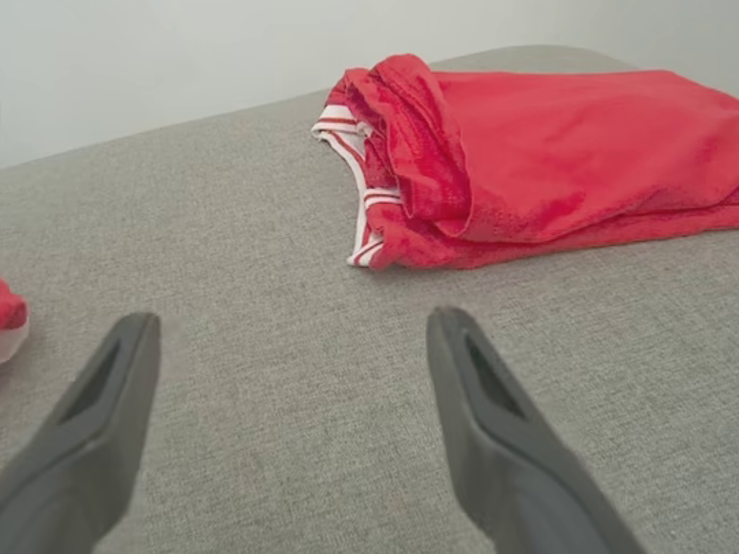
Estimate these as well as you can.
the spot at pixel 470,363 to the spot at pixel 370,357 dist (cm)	14.6
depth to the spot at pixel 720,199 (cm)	28.1
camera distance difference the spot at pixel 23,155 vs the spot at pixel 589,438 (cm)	40.6
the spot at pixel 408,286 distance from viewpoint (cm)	27.1
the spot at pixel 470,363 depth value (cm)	9.8
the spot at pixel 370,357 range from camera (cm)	24.2
